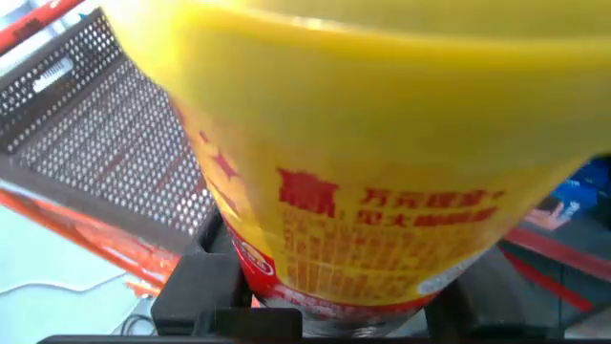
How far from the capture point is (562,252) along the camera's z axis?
2.310 feet

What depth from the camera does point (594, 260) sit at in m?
0.702

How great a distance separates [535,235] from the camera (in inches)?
28.18

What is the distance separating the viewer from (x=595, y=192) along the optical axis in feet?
2.035

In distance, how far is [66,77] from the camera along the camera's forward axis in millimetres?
519

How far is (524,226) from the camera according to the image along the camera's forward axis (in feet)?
2.347

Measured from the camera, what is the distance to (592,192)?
2.035 ft

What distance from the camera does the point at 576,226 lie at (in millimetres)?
729

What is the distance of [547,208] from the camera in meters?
0.673
